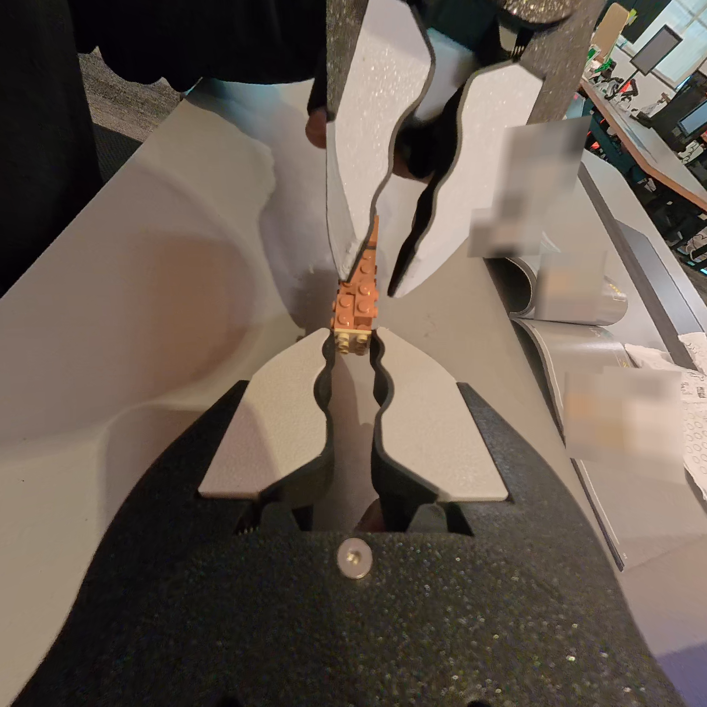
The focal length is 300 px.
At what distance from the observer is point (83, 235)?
0.161 metres

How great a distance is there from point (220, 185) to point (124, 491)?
0.660 ft

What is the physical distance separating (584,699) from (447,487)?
32mm

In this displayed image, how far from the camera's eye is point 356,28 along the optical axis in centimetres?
9.8

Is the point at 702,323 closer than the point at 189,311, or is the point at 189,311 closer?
the point at 189,311

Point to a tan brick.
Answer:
[352, 342]

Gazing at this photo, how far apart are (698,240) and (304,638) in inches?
246.16

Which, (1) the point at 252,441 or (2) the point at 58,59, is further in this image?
(2) the point at 58,59

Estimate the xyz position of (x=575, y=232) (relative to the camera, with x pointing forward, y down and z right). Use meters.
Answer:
(0.422, -0.173, 0.316)

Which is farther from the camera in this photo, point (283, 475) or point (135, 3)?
point (135, 3)

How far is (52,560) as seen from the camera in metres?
0.105

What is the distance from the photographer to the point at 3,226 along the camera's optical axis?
0.131 metres

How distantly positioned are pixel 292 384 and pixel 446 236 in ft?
0.273

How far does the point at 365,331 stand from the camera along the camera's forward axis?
12.4 cm

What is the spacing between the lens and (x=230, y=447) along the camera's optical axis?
0.073m

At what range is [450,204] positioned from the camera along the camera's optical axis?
0.115 m

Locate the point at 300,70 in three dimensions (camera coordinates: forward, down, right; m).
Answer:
(0.222, -0.212, -0.040)

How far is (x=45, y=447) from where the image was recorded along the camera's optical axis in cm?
11.7
